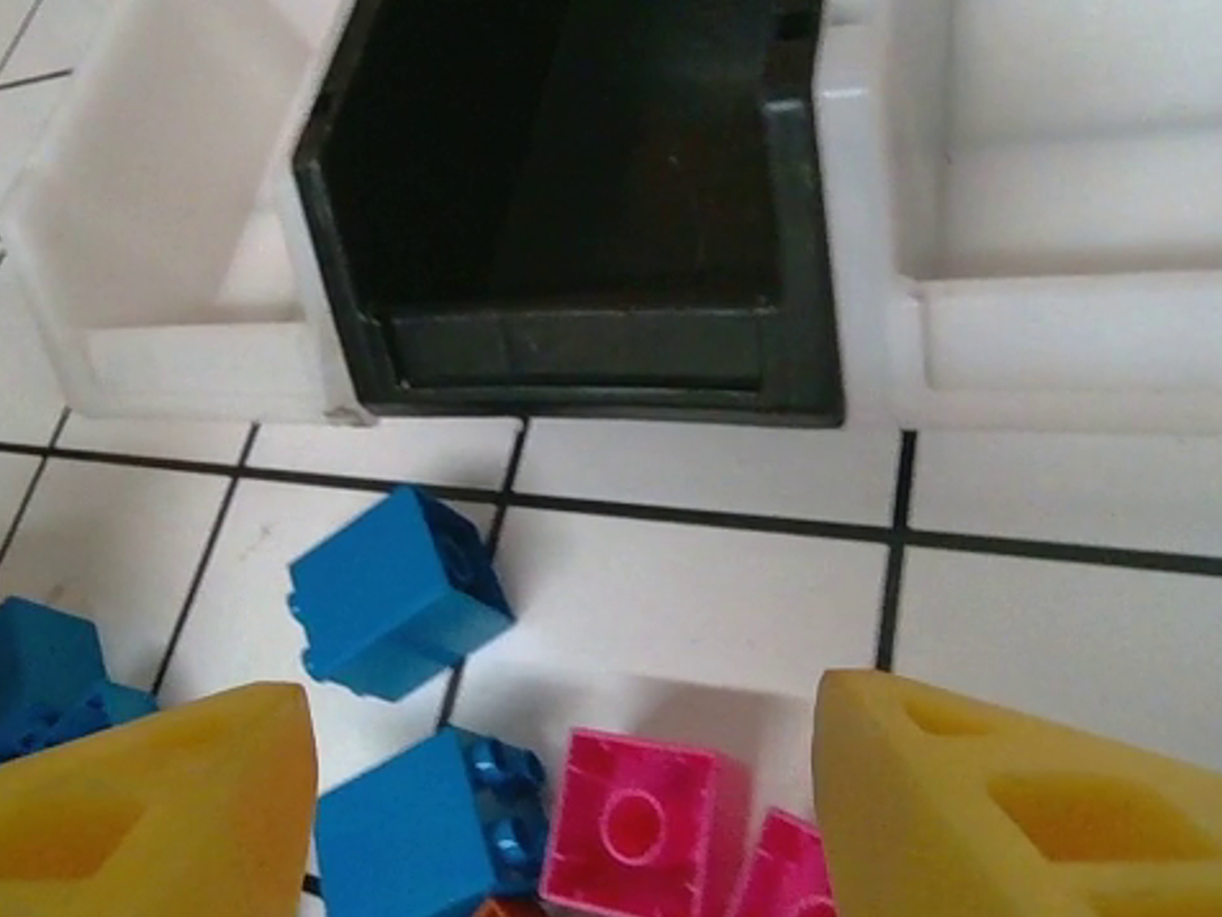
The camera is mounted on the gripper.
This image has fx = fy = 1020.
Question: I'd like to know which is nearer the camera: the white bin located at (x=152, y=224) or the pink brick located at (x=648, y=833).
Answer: pink brick

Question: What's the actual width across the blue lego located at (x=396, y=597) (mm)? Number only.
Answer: 51

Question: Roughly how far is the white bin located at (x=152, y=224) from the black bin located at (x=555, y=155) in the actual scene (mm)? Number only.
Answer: 131

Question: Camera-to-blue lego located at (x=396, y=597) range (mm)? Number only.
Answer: 229

